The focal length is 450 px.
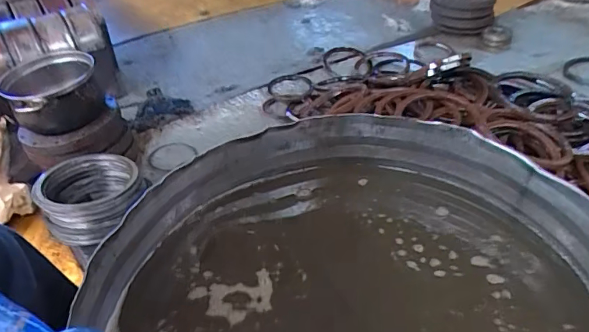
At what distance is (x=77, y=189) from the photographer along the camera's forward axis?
117.4cm

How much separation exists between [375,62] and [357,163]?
131.6cm

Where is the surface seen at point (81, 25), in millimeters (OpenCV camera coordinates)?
(-880, -577, 1858)

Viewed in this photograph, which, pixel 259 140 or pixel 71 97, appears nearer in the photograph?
pixel 259 140

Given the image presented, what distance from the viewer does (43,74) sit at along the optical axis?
1.311 meters

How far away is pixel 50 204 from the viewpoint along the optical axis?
3.278 ft

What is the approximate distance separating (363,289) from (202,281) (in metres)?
0.199

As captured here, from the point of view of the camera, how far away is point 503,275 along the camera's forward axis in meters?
0.548

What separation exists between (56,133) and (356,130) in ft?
2.849

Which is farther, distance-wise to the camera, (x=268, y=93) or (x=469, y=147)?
(x=268, y=93)

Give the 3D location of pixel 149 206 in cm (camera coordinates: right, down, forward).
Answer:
(-18.7, 5.2, 58.3)

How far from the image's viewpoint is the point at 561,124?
1.120m

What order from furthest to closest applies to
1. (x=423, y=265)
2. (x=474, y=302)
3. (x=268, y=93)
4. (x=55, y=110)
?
(x=268, y=93)
(x=55, y=110)
(x=423, y=265)
(x=474, y=302)

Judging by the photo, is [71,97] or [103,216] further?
[71,97]

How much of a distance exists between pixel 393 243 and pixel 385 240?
0.011 m

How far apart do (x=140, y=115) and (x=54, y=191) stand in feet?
1.636

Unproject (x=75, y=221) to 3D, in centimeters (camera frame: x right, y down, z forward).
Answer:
(-48.7, 12.3, 100.3)

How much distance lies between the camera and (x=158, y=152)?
4.548ft

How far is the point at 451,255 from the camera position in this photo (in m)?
0.572

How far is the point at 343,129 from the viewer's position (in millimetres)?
695

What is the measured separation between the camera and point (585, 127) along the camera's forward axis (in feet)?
3.709

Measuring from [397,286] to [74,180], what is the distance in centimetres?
95.1

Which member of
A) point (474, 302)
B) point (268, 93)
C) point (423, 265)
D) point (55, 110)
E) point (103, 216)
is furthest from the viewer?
point (268, 93)
